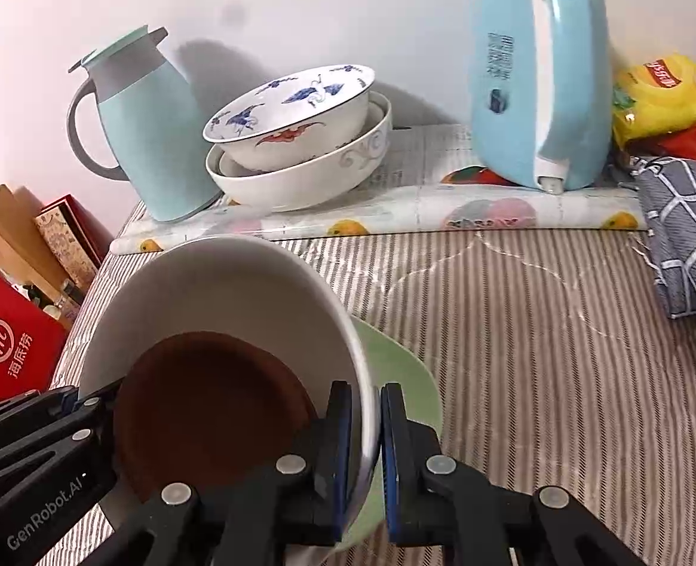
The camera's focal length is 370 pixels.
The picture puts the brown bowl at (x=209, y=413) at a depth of 0.119 meters.
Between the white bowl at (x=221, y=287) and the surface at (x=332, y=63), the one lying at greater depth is the surface at (x=332, y=63).
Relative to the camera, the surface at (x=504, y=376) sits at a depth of 0.227 meters.
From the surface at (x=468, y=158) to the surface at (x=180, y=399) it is 0.360 meters.
